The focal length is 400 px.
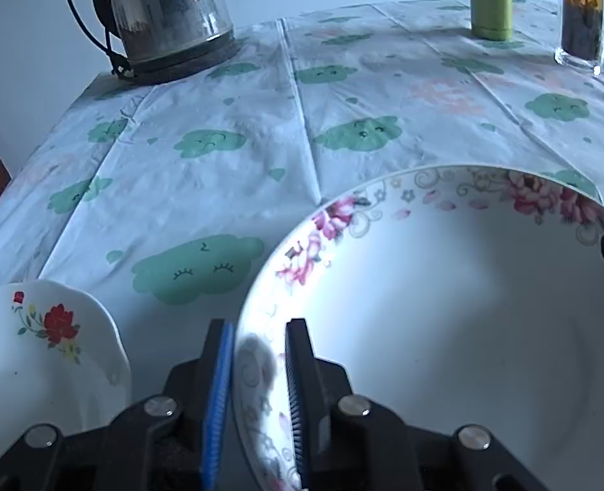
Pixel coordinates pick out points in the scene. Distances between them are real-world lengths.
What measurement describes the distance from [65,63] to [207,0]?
5.196ft

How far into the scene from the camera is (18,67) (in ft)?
4.788

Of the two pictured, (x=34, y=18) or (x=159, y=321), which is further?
(x=34, y=18)

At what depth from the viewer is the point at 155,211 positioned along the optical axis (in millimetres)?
248

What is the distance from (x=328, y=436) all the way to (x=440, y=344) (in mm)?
89

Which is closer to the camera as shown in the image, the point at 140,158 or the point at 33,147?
the point at 140,158

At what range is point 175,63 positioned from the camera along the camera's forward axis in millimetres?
445

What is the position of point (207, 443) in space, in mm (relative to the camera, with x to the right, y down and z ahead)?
(-17, 39, 68)

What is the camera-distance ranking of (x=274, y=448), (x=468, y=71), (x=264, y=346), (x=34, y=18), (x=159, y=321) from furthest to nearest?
(x=34, y=18)
(x=468, y=71)
(x=159, y=321)
(x=264, y=346)
(x=274, y=448)

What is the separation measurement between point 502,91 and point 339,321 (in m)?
0.279

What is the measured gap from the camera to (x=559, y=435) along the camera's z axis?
109mm

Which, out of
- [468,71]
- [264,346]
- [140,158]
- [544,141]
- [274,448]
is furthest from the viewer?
[468,71]

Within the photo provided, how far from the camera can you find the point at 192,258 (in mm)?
207

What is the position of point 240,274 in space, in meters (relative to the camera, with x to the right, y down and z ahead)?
(-0.031, 0.015, 0.195)

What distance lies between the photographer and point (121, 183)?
0.283 metres

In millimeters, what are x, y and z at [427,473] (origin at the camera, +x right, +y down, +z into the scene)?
(26, 46, 67)

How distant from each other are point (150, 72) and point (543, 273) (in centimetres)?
49.2

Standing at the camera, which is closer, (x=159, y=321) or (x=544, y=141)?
(x=159, y=321)

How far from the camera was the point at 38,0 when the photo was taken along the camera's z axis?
1.258 m

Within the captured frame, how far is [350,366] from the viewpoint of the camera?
0.144m

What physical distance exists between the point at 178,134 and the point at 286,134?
107 millimetres

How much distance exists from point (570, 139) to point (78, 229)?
371mm

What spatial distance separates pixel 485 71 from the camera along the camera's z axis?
33.6 centimetres
